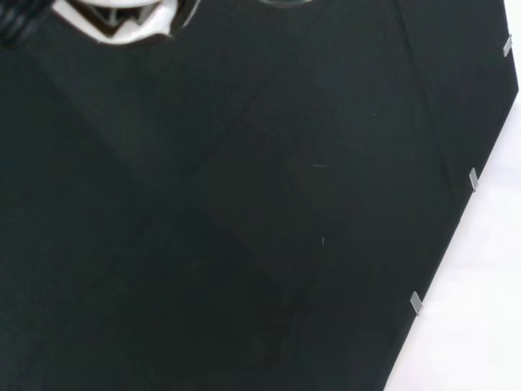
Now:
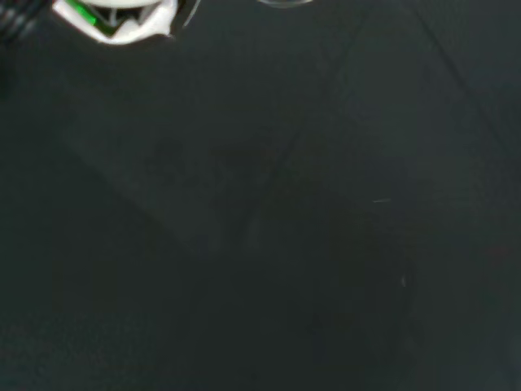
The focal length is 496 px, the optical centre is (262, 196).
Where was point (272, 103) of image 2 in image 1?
[242, 52]
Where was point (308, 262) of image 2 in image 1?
[245, 212]
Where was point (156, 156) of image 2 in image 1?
[122, 85]
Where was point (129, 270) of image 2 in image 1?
[78, 193]
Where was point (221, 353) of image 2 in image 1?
[153, 283]
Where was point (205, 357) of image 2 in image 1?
[137, 284]
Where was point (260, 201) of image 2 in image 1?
[213, 147]
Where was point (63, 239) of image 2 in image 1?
[17, 152]
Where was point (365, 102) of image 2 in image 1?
[326, 68]
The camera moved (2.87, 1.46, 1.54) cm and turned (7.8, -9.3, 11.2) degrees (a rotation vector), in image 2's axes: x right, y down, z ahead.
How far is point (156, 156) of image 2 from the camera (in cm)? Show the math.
Same point in image 1: (122, 85)
Lens distortion: small
Corrected for the turn = (122, 85) rotated by (-7.8, 9.3, -11.2) degrees = (196, 176)
Disparity in x = 196 - 156 = 40 px
Pixels from centre = 196 - 262 = -66 px
Depth = (focal length * move right - pixels from centre * move ahead) / disparity = (496 * 2.87 - (-66) * 1.54) / 40 = (1423.52 - (-101.64)) / 40 = 1525.16 / 40 = 38.1 cm
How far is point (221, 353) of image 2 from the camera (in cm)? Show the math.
Same point in image 1: (153, 283)
Lens distortion: small
Corrected for the turn = (153, 283) rotated by (-7.8, 9.3, -11.2) degrees = (258, 364)
Disparity in x = 258 - 221 = 37 px
Pixels from centre = 258 - 262 = -4 px
Depth = (focal length * move right - pixels from centre * move ahead) / disparity = (496 * 2.87 - (-4) * 1.54) / 37 = (1423.52 - (-6.16)) / 37 = 1429.68 / 37 = 38.6 cm
